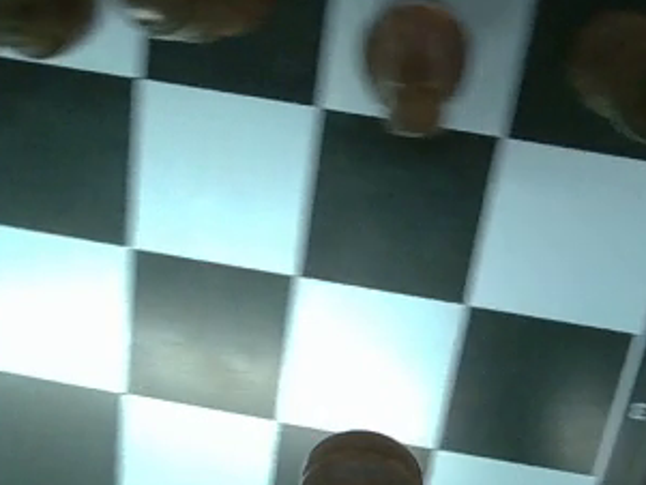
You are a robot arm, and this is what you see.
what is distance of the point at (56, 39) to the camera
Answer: 136 mm
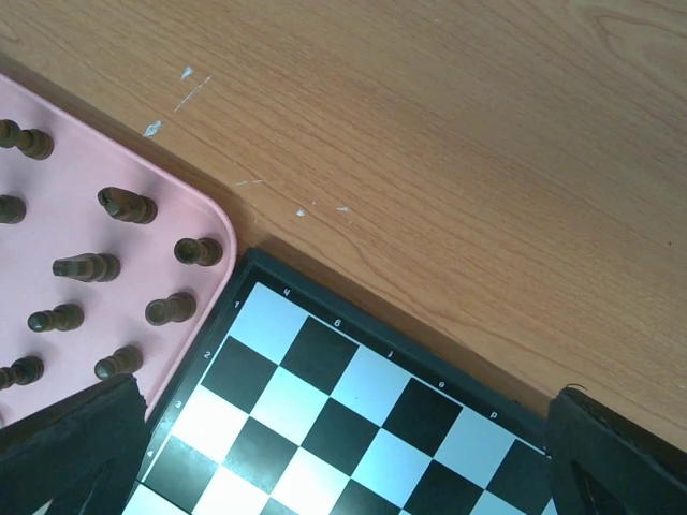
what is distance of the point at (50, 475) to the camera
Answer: 65 mm
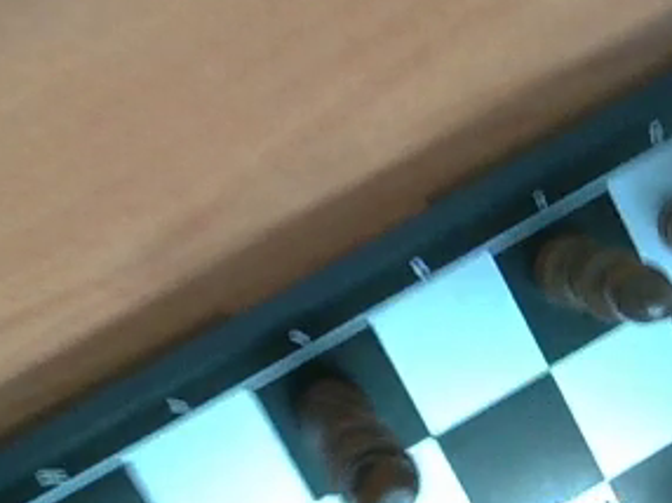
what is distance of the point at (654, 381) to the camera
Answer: 224 mm
